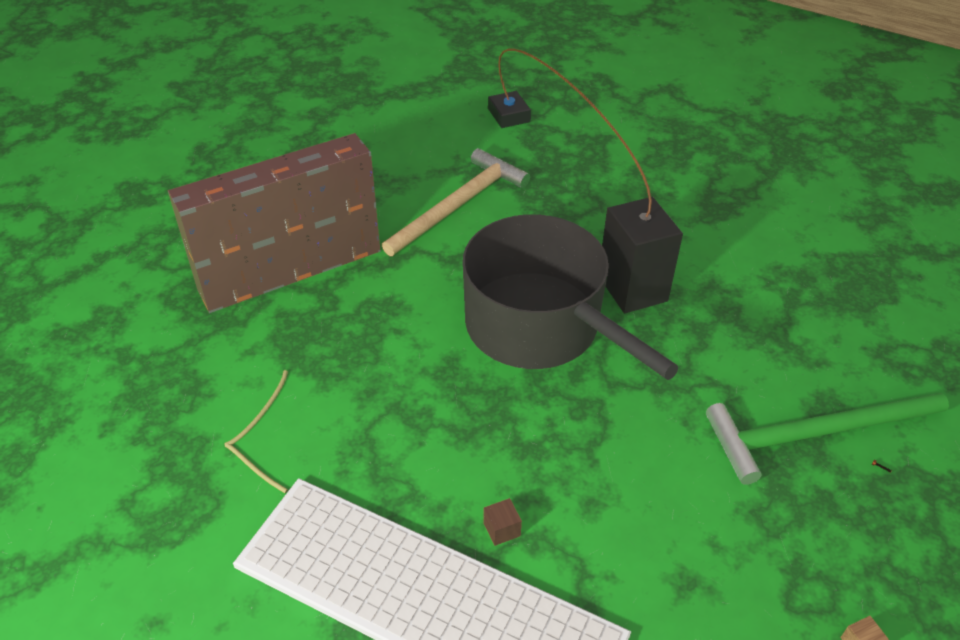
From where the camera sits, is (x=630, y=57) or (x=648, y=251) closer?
(x=648, y=251)

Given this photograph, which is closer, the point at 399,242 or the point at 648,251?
the point at 648,251

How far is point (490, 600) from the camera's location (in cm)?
100.4

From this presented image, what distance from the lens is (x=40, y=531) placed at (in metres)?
1.08

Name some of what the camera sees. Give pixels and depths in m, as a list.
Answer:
- box (278, 220): 1.286 m
- keyboard (401, 578): 1.021 m

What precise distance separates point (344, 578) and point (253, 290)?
501mm

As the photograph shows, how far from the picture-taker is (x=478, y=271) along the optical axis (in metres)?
1.33

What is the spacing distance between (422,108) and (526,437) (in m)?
0.78

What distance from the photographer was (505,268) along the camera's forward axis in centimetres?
137.4

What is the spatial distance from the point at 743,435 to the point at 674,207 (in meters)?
0.49

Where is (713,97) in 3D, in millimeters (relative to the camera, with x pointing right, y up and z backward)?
(448, 427, -1744)

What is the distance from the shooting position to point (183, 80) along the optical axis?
1.77 metres

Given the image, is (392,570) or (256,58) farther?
(256,58)

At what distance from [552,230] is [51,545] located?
771 mm

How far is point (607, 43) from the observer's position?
6.177 feet

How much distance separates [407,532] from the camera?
1.07 m

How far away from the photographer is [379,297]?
4.454 feet

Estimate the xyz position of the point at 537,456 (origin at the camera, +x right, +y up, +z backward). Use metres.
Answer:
(0.073, -0.174, -1.159)
